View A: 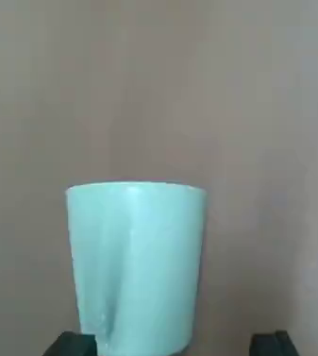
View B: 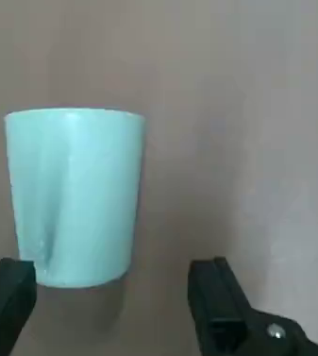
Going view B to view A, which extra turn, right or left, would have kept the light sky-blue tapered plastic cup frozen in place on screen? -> Right
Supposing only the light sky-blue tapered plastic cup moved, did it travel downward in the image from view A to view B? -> No
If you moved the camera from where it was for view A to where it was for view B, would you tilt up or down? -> Down
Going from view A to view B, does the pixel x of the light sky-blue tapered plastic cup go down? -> Yes
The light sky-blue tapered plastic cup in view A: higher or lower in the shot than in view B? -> Lower
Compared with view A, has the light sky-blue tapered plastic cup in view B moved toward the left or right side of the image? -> Left
